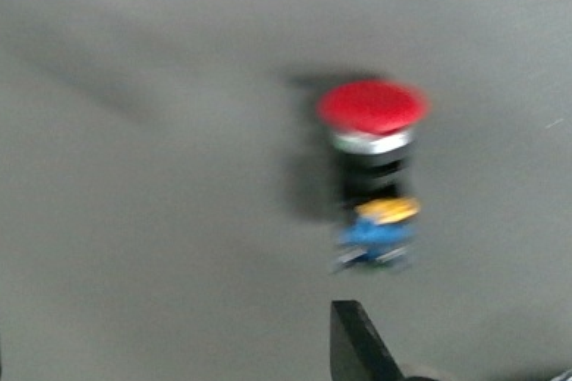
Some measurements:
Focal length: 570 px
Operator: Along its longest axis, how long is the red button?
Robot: approximately 1.7 inches
